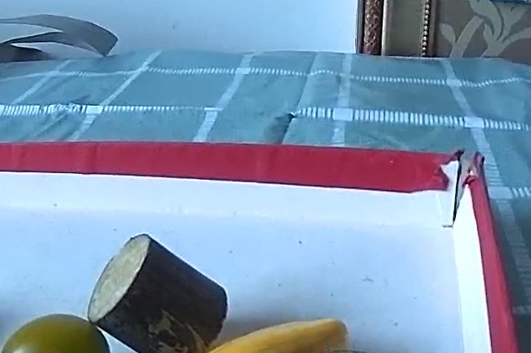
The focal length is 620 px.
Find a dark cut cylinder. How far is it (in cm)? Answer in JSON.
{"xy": [159, 306], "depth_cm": 18.2}
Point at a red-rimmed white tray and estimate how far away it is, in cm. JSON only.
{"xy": [373, 239], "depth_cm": 26.8}
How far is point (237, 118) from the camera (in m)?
0.406
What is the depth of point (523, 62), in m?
0.633
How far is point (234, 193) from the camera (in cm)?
28.1
